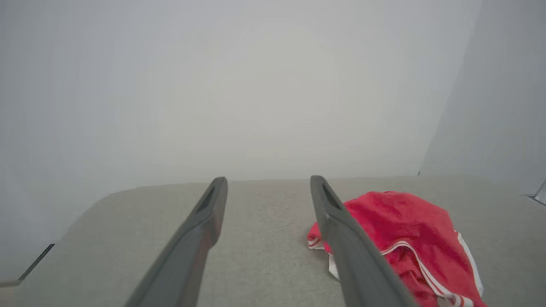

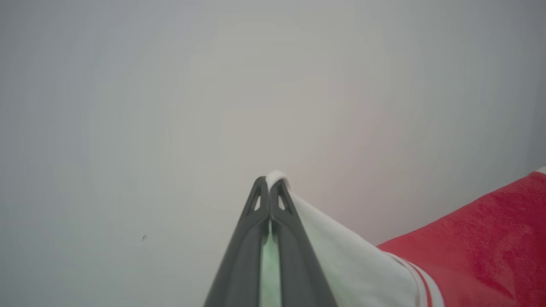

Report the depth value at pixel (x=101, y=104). 11.4 in
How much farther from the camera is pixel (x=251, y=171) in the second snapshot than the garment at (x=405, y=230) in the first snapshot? 3.0 in
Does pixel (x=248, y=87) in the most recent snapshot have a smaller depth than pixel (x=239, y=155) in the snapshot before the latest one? yes
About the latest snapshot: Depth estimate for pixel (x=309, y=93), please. 13.3 in
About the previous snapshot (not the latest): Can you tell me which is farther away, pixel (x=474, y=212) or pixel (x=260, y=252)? pixel (x=474, y=212)
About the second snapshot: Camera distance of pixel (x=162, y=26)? 11.7 in
